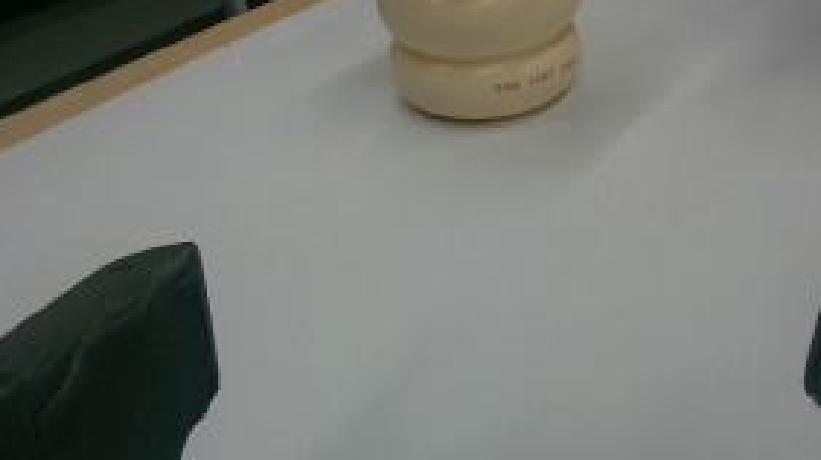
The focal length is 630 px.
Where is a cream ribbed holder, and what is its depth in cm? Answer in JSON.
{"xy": [478, 33], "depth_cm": 28.8}
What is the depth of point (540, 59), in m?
0.30
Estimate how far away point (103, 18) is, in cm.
155.2
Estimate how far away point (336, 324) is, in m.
0.23
